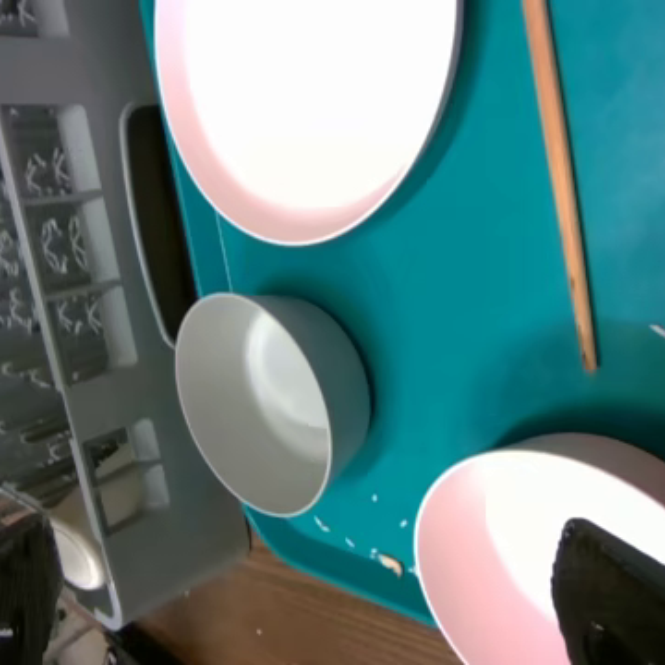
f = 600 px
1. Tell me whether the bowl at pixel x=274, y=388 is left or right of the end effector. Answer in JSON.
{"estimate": "left"}
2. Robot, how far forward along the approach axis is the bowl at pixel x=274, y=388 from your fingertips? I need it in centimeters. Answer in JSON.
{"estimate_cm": 23.6}
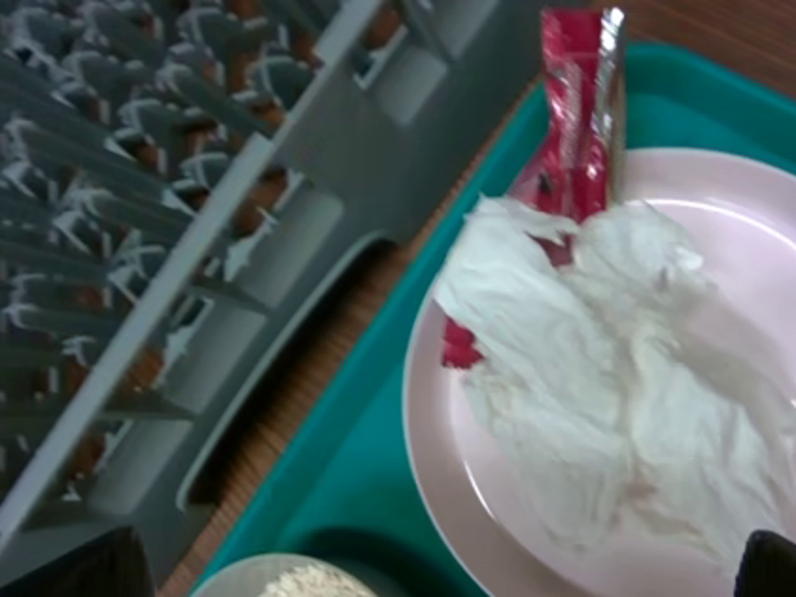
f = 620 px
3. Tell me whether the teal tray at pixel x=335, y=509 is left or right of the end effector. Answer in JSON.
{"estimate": "left"}
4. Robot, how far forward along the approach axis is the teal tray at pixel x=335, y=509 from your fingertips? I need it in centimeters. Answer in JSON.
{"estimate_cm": 14.6}
